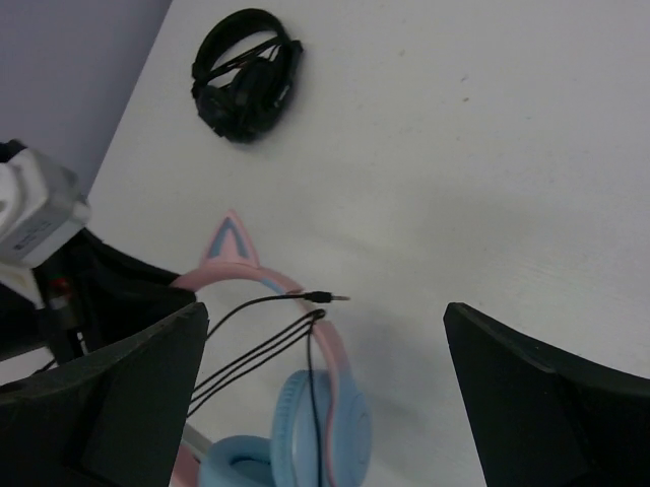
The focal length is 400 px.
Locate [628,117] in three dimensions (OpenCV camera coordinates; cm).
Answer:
(28.7, -12.4, 38.0)

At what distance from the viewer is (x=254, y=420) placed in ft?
1.538

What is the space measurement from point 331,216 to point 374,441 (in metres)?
0.253

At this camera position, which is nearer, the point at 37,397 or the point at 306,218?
the point at 37,397

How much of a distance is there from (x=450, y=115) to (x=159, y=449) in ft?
1.447

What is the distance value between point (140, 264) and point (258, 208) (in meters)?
0.249

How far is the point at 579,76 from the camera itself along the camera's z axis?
1.331 ft

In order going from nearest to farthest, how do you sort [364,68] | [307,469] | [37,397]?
[37,397] → [307,469] → [364,68]

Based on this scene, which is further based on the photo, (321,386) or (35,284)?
(321,386)

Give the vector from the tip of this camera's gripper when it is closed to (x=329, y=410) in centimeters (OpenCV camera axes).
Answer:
(0.2, 8.3, 10.8)

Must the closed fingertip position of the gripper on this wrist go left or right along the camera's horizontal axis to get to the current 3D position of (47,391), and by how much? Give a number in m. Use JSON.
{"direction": "left", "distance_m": 0.048}

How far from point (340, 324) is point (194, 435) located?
240 millimetres

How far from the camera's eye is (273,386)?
18.42 inches

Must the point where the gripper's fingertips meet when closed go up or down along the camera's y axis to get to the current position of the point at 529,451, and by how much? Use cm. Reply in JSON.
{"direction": "down", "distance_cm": 2.3}

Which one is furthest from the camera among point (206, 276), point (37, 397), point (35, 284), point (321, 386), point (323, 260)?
point (323, 260)

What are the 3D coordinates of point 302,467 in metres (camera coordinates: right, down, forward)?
(-0.017, 0.133, 0.239)

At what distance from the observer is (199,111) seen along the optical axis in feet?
1.760

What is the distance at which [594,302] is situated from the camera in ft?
1.177

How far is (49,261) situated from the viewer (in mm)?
209

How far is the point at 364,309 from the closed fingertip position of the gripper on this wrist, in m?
0.302

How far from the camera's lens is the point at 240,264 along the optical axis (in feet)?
0.962

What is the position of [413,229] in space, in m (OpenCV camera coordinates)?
(0.092, -0.018, 0.441)

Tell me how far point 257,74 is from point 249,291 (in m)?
0.272

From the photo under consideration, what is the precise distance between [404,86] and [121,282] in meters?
0.387

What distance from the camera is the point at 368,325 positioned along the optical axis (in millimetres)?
438

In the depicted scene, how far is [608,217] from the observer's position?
0.369 m

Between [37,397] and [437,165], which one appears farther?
[437,165]
